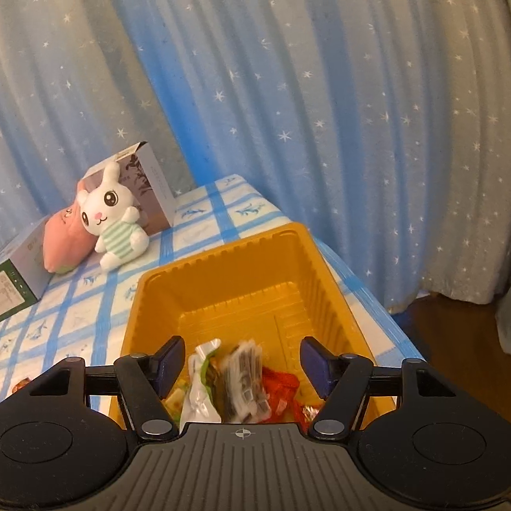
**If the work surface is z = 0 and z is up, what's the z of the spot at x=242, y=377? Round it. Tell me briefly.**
Measured up from the work surface, the spot at x=242, y=377 is at 4 centimetres.

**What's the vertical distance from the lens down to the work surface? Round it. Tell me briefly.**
The lens's height over the work surface is 24 centimetres.

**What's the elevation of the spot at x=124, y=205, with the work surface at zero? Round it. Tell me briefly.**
Measured up from the work surface, the spot at x=124, y=205 is at 11 centimetres.

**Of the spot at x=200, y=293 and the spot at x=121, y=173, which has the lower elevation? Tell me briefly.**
The one that's lower is the spot at x=200, y=293.

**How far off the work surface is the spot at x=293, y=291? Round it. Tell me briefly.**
Measured up from the work surface, the spot at x=293, y=291 is at 0 centimetres.

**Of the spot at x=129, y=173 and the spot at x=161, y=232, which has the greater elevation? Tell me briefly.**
The one that's higher is the spot at x=129, y=173.

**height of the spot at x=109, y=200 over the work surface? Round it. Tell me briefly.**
Measured up from the work surface, the spot at x=109, y=200 is at 13 centimetres.

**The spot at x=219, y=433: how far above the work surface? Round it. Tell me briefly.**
The spot at x=219, y=433 is 19 centimetres above the work surface.

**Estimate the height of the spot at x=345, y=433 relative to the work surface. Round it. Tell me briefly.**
The spot at x=345, y=433 is 18 centimetres above the work surface.

